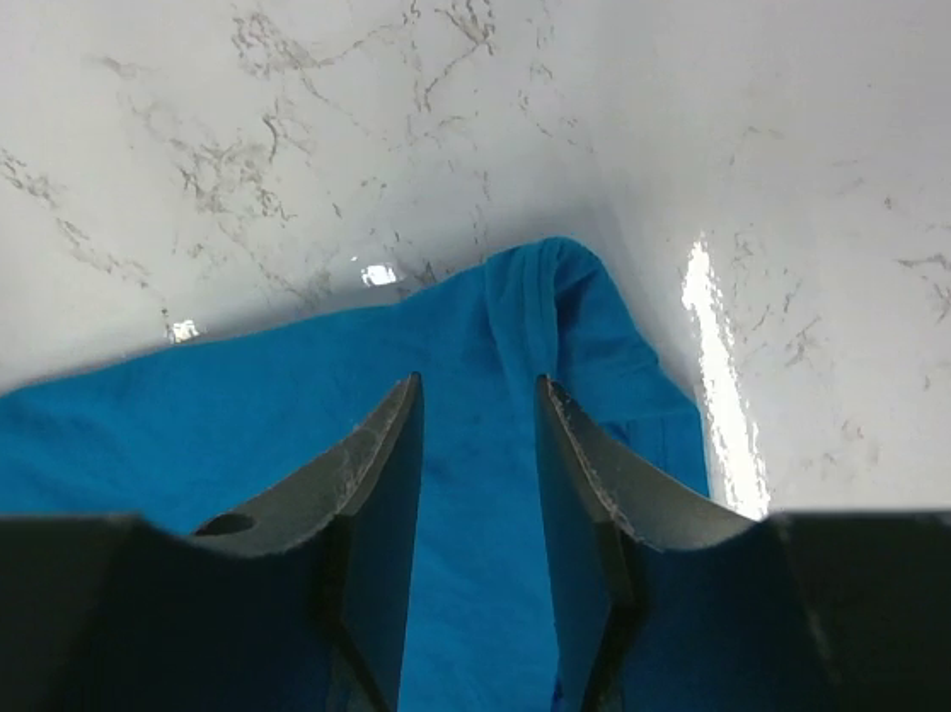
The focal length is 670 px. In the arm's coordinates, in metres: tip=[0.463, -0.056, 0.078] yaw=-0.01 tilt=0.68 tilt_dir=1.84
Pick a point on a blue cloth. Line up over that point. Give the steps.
Blue cloth: at (172, 435)
Spot straight below the gripper: (512, 345)
Error right in the picture ≈ -0.128 m
Error up in the picture ≈ -0.045 m
Picture right, in the arm's axes = (cos(yaw), sin(yaw)) = (cos(-0.01), sin(-0.01)) = (1.000, -0.010)
Picture up, in the arm's axes = (-sin(yaw), cos(yaw)) = (0.010, 1.000)
Move = error right × picture right + error up × picture up = -0.128 × (1.000, -0.010) + (-0.045) × (0.010, 1.000) = (-0.128, -0.044) m
Target = tip + move = (0.463, -0.056) + (-0.128, -0.044) = (0.335, -0.100) m
Distance to move = √((-0.128)² + (-0.044)²) = 0.135 m
Lined up already (within 0.02 m)? 0.135 ≥ 0.02, so no
